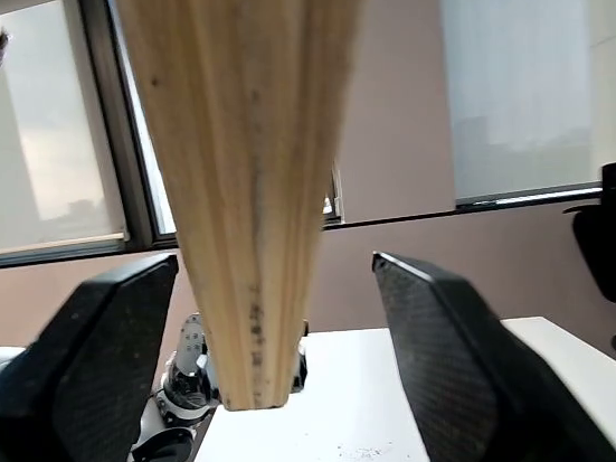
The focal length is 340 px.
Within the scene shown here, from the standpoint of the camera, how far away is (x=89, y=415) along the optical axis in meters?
0.057

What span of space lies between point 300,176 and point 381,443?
580 mm

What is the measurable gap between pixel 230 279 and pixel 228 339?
29 mm

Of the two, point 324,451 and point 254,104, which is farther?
point 324,451

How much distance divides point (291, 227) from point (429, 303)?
0.037 m

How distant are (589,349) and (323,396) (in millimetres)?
550

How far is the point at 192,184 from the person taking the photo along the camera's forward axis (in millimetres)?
76

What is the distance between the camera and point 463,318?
6.5 cm

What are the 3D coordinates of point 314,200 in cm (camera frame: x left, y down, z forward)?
(-0.2, -0.7, 8.4)

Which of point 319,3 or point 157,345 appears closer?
point 319,3

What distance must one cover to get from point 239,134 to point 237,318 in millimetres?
57

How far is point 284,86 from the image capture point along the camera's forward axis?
0.214 ft

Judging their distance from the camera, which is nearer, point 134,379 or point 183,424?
point 134,379

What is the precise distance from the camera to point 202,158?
73 mm

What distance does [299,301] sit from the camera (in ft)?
0.334

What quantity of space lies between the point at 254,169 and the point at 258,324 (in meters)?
0.053

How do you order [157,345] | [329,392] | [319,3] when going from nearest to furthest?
[319,3] → [157,345] → [329,392]

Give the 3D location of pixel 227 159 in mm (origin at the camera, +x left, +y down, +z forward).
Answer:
(18, -16, 73)

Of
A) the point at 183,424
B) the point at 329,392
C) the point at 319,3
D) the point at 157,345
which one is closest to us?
the point at 319,3

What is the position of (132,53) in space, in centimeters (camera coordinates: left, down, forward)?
(3.2, -3.2, 6.1)

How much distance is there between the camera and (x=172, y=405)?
40.1cm

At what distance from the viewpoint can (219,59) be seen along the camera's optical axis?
0.061m

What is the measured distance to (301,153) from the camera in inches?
3.00
